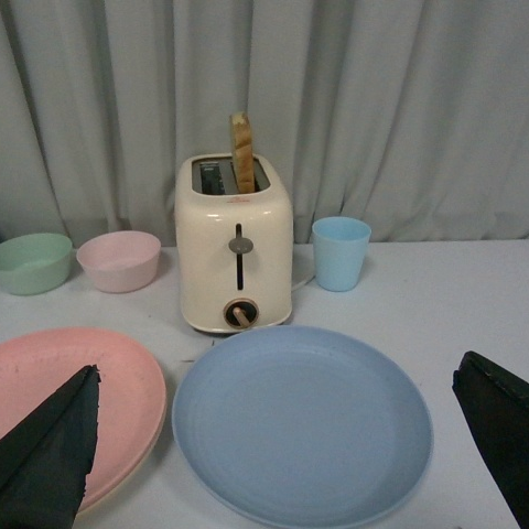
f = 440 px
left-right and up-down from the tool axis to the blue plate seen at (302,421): right by 6.4 cm; down by 25.4 cm
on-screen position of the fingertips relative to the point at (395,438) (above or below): above
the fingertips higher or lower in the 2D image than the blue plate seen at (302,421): higher
